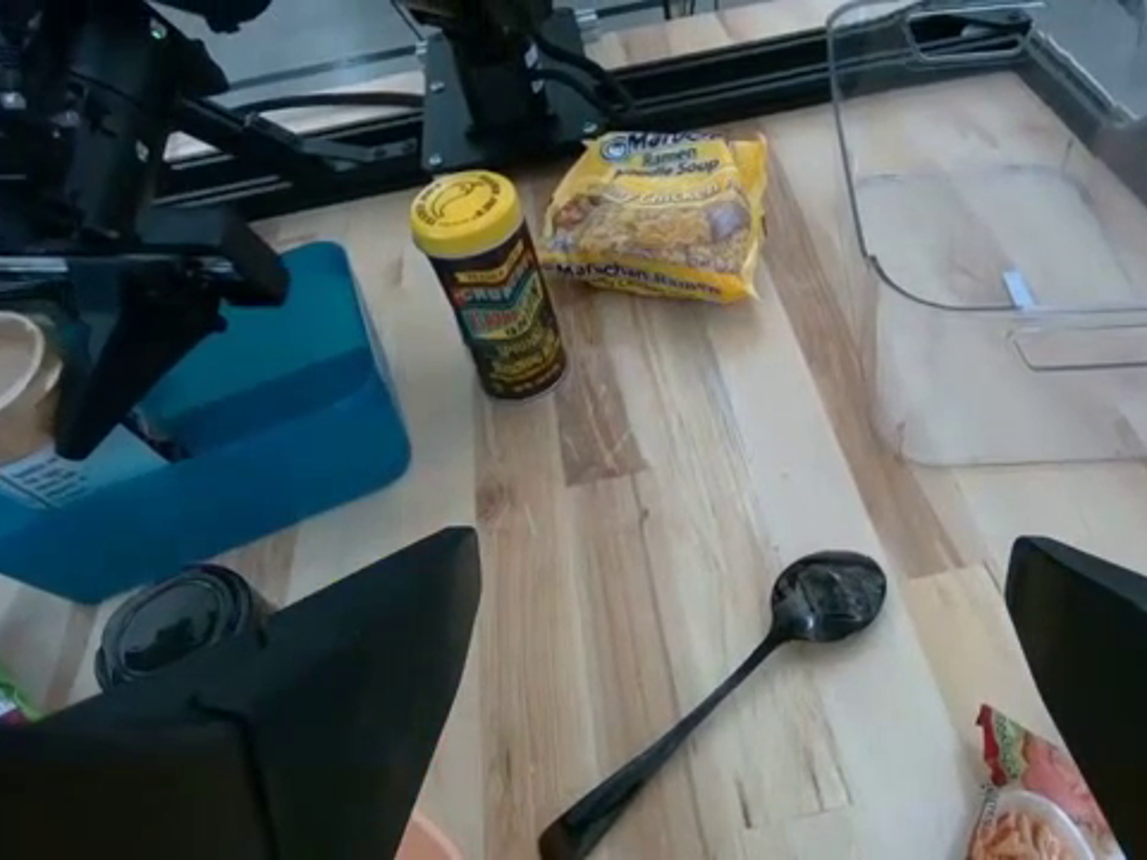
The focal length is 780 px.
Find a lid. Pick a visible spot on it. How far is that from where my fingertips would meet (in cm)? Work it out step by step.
Where the fingertips would meet: at (752, 567), depth ≈ 10.9 cm
Lid: at (467, 211), depth ≈ 33.7 cm
Ahead = object depth - fingertip depth = 33.7 - 10.9 = 22.8 cm
Right of the fingertips ≈ -10.2 cm
Down from the fingertips ≈ -11.5 cm
Distance = sqrt(ahead^2 + right^2 + down^2) = sqrt(22.8^2 + (-10.2)^2 + (-11.5)^2) = 27.5 cm
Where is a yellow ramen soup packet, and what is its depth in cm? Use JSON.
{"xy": [653, 223], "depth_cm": 42.5}
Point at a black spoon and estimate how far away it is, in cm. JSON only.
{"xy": [832, 586], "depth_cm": 31.7}
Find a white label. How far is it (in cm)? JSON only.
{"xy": [46, 478], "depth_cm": 30.1}
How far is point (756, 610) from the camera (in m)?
0.323
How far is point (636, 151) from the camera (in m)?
0.475
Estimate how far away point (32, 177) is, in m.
0.301
